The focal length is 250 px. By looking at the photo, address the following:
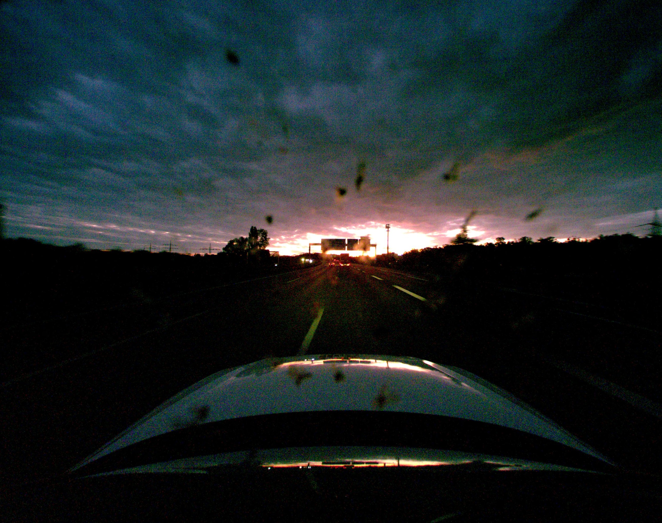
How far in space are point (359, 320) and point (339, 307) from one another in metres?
1.97

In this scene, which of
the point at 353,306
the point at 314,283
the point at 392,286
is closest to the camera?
the point at 353,306

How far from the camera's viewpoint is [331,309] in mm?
8011

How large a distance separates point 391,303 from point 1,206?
2205 inches

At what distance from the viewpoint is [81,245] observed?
42.5 m

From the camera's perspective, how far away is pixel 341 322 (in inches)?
243

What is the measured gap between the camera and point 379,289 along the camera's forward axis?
13399 mm

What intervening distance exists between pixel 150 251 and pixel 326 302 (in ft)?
196

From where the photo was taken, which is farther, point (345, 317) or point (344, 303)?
point (344, 303)

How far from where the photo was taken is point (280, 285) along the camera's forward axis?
1699 cm

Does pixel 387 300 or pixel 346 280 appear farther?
pixel 346 280

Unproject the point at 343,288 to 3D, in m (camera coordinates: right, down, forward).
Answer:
(0.44, 1.61, 14.37)

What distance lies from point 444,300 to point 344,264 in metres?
62.2

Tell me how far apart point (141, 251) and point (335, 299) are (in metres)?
56.5

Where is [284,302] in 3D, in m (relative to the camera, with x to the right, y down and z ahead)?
(-2.02, 1.64, 9.69)

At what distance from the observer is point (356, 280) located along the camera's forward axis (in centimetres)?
1979

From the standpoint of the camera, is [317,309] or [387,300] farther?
[387,300]

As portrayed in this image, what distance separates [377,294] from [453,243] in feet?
93.9

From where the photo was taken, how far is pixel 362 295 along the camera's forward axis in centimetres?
1104

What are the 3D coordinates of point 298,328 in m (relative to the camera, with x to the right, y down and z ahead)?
(-0.87, 1.57, 5.79)

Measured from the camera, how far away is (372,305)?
8.59 meters

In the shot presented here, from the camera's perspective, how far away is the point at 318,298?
34.6 ft

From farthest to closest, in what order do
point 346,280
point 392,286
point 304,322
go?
point 346,280
point 392,286
point 304,322
